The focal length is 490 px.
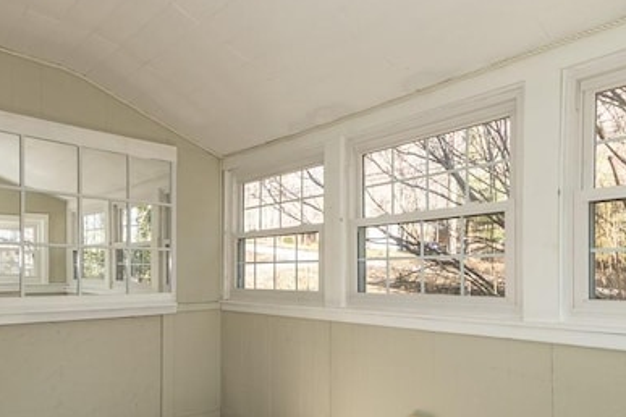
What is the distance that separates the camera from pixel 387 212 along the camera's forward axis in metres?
2.93

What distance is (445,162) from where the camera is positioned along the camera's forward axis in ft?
8.83

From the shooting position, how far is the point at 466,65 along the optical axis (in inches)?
97.0

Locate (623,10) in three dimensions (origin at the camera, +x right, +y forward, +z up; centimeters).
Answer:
(119, 203, 75)

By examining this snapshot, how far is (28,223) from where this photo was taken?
2.98m

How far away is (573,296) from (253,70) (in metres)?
2.03

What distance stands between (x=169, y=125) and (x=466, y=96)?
221cm

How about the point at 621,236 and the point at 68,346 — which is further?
the point at 68,346

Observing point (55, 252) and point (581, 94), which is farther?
point (55, 252)

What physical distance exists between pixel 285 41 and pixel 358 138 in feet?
2.46

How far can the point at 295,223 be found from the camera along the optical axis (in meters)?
3.47

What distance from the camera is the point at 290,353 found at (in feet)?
10.7

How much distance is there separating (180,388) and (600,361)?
9.17ft

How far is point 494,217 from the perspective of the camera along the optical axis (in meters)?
2.47

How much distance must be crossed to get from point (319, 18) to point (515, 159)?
45.0 inches

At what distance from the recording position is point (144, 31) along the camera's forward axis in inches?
109

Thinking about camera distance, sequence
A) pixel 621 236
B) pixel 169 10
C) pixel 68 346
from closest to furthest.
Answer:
1. pixel 621 236
2. pixel 169 10
3. pixel 68 346

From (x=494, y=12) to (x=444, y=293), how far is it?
135 cm

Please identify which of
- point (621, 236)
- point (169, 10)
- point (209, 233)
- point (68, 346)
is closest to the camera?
point (621, 236)

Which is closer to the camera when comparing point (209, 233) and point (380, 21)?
point (380, 21)

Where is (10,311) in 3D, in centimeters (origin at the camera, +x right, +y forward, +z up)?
(-186, 281, -63)

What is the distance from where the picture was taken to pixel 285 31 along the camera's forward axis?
2.56 meters

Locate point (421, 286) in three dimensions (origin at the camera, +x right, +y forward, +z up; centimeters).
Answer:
(59, 272, -44)
